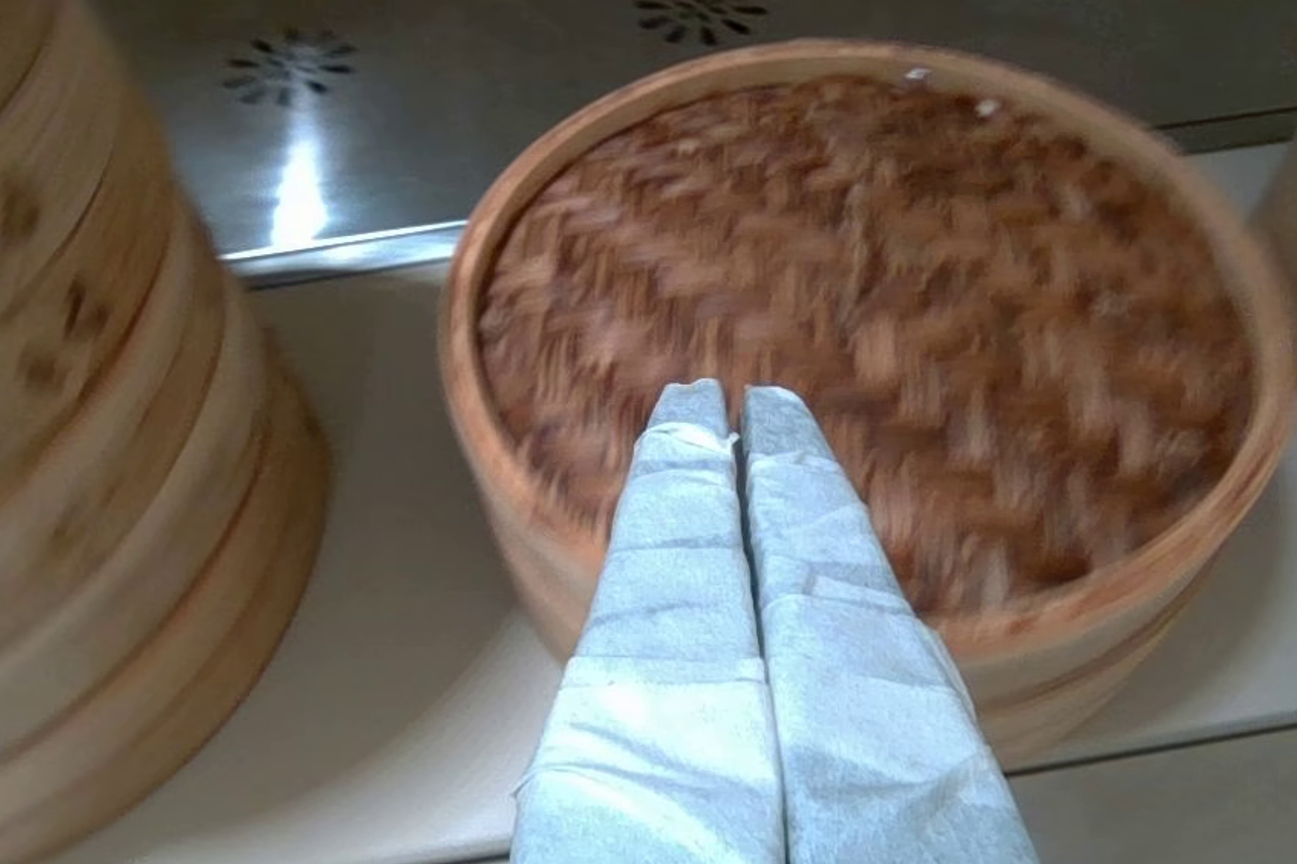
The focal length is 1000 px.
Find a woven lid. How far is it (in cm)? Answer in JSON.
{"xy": [856, 241], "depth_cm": 34.3}
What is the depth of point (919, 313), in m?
0.324
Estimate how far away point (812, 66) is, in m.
0.390
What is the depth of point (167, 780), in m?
0.364
